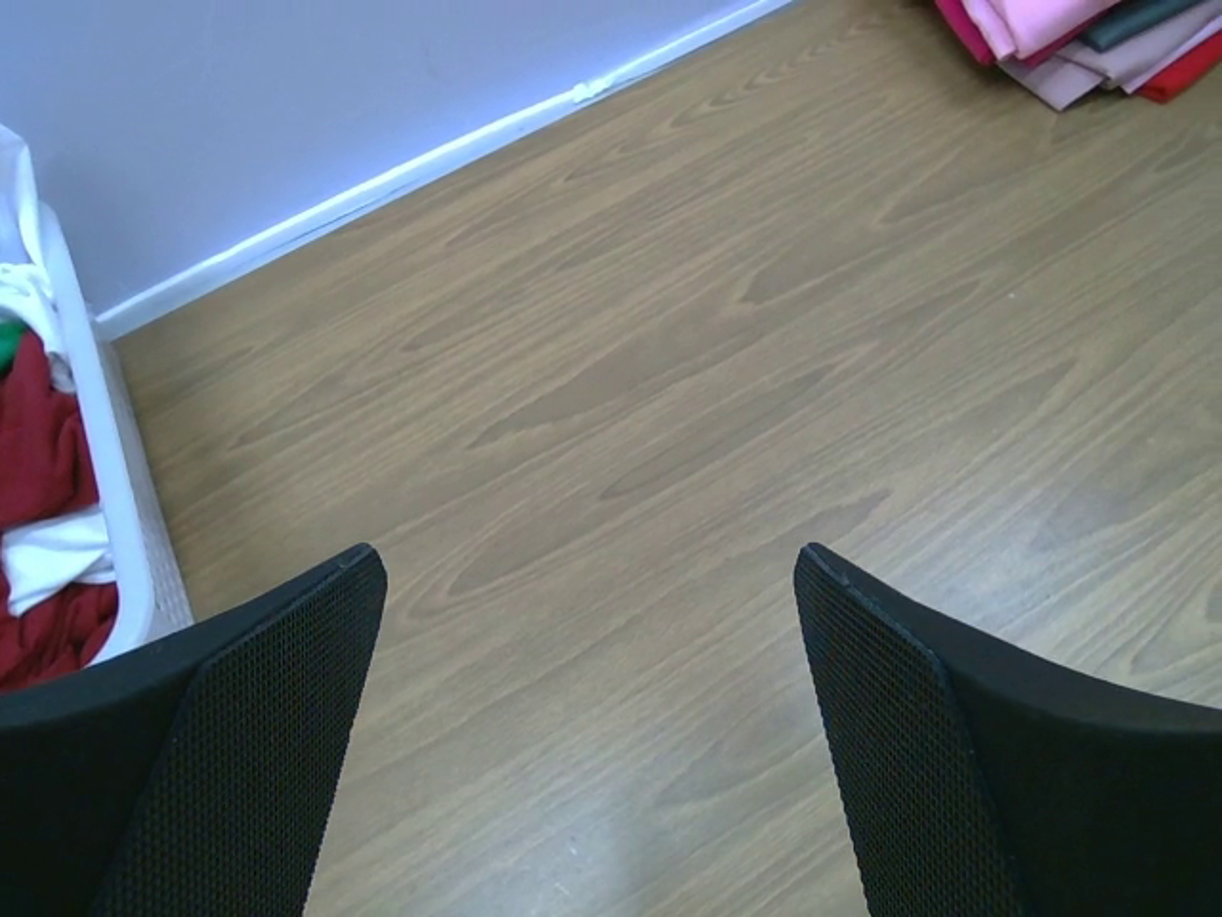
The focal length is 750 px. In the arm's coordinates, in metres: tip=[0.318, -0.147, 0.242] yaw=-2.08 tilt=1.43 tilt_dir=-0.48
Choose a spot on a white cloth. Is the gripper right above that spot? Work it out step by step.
White cloth: pixel (58, 553)
Where the gripper would land: (673, 766)
Error right in the image ≈ -0.307 m
Error up in the image ≈ 0.099 m
Image right, in the arm's axes = (cos(yaw), sin(yaw)) = (cos(-2.08), sin(-2.08)) = (-0.487, -0.873)
Image up, in the arm's axes = (-sin(yaw), cos(yaw)) = (0.873, -0.487)
Move = error right × image right + error up × image up = -0.307 × (-0.487, -0.873) + 0.099 × (0.873, -0.487) = (0.236, 0.220) m
New position = tip + move = (0.318, -0.147) + (0.236, 0.220) = (0.554, 0.073) m
Length of the move = √(0.236² + 0.220²) = 0.323 m
Lined up (within 0.02 m)? 0.323 ≥ 0.02, so no
